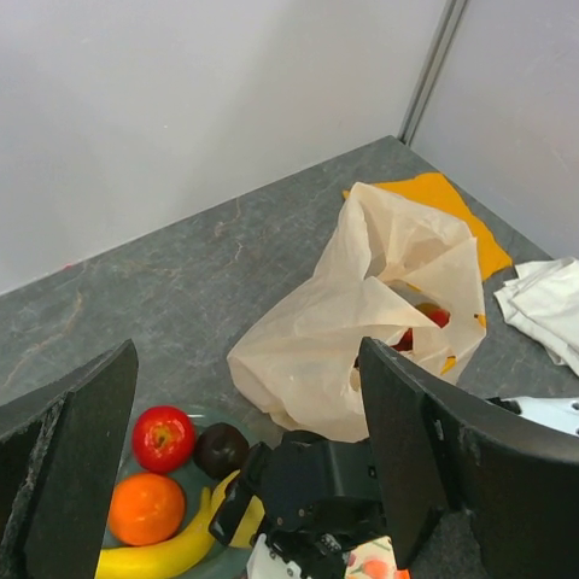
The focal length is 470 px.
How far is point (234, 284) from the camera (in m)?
0.784
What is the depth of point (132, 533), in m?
0.507
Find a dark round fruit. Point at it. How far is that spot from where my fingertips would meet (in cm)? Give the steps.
Where the fingertips would meet: at (246, 350), depth: about 14.9 cm
Dark round fruit: at (221, 449), depth: about 55.7 cm
Ahead = object depth - fingertip depth = 55.7 - 14.9 = 40.8 cm
Right of the fingertips: about -3.4 cm
Down from the fingertips: about 16.8 cm
Distance = sqrt(ahead^2 + right^2 + down^2) = sqrt(40.8^2 + (-3.4)^2 + 16.8^2) = 44.3 cm
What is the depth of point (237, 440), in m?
0.569
